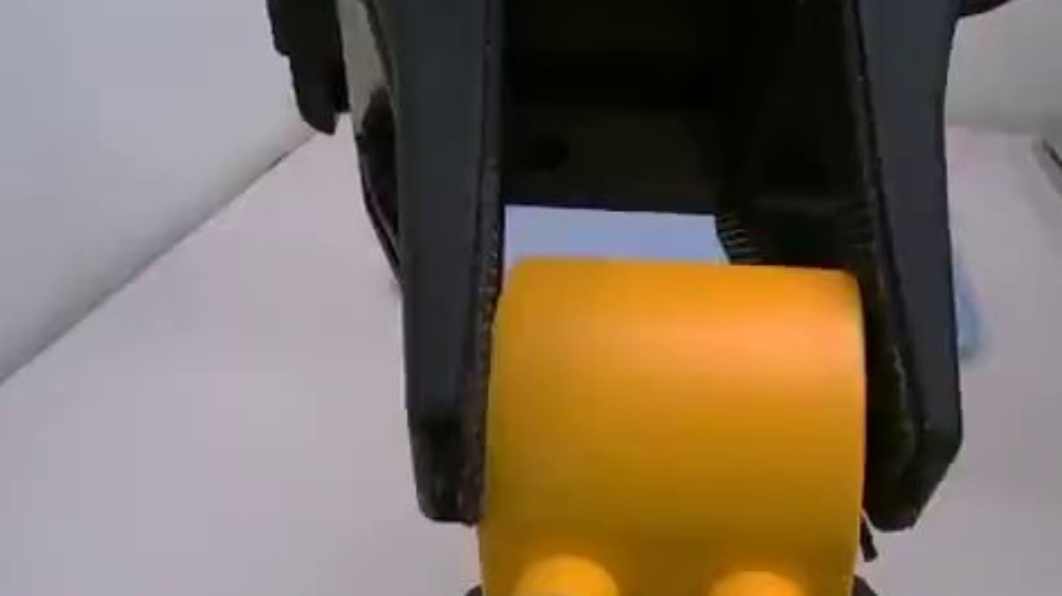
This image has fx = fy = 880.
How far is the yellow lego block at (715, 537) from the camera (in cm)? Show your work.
Actual span: about 3.1 cm
Edge pixels: (482, 522), (855, 547)
Span in the image = sqrt((855 - 482)^2 + (547 - 522)^2) = 374 px
Depth = focal length * actual span / span in the image = 880 * 3.1 / 374 = 7.3 cm
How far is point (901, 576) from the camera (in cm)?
39.3
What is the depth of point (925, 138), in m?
0.08
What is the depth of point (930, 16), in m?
0.08
